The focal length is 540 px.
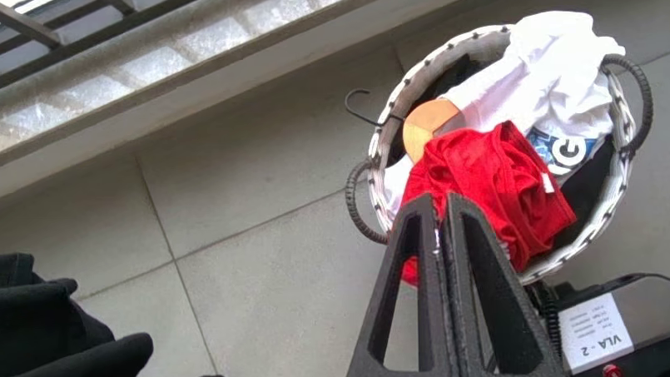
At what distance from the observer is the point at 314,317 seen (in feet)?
3.847

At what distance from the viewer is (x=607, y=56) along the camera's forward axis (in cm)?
69.7

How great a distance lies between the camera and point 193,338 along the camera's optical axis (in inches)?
48.29

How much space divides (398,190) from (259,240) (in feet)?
1.614

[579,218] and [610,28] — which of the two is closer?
[579,218]

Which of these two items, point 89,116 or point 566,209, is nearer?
point 566,209

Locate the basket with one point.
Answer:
(383,131)

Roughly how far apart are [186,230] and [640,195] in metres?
0.979

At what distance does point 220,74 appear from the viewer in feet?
3.404

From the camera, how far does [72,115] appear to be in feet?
3.267

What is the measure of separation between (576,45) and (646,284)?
0.381 metres

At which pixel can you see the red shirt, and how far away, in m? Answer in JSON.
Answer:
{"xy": [498, 180], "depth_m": 0.677}

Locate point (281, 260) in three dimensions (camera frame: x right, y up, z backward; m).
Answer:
(-0.115, -0.160, -1.194)

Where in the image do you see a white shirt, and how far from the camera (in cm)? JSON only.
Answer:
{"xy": [548, 76], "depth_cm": 74.0}

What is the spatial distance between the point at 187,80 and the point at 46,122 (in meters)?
0.254

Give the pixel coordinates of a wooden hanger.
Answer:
(431,120)

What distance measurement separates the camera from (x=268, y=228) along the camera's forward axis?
1204mm

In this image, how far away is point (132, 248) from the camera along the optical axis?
1.263 metres

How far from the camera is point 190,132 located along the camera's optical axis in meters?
1.248

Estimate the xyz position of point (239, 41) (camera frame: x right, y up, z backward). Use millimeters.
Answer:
(-159, 245, -952)
